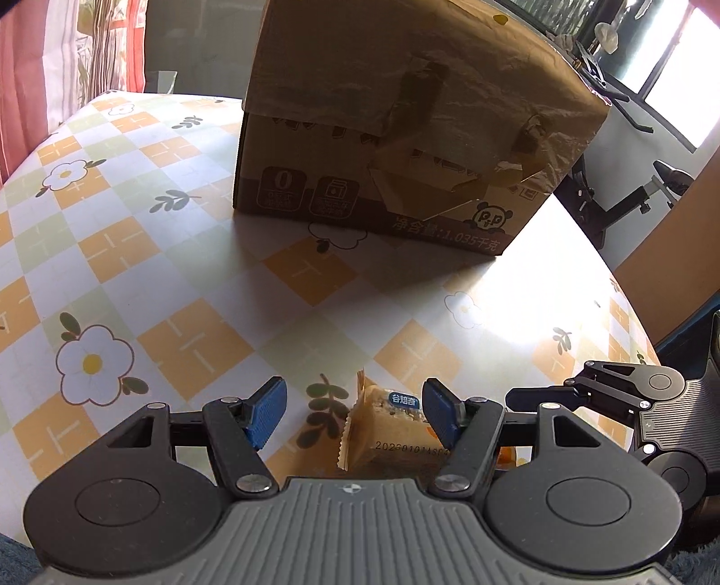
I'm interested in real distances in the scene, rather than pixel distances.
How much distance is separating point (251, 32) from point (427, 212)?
137.9 centimetres

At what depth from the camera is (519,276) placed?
0.36m

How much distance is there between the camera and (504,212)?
305mm

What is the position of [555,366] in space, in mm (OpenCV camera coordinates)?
(203, 61, 288)

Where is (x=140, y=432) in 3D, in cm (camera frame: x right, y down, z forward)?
(-6.1, 3.7, 7.8)

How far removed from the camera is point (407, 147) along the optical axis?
0.23 m

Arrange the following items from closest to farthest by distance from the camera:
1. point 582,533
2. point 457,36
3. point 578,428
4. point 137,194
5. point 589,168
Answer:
point 582,533, point 578,428, point 457,36, point 137,194, point 589,168

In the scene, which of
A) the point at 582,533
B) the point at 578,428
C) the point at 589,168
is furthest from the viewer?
the point at 589,168

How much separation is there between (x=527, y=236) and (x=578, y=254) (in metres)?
0.14

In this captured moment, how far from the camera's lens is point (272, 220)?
0.28m

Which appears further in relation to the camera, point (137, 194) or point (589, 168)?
point (589, 168)

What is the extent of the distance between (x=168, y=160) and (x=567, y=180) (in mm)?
1610

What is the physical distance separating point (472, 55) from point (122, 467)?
0.27m

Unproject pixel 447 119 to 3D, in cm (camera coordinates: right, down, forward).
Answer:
(7.1, -13.7, 21.5)

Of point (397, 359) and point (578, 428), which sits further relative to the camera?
point (397, 359)

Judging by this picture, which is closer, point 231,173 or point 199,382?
point 199,382

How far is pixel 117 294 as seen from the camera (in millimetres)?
192

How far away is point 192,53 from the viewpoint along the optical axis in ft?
3.23

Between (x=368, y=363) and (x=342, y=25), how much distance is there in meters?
0.22

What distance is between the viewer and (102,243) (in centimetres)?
21.0

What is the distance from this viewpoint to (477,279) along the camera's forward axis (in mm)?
324

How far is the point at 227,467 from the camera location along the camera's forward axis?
6.5 centimetres

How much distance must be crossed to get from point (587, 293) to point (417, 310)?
0.32 meters
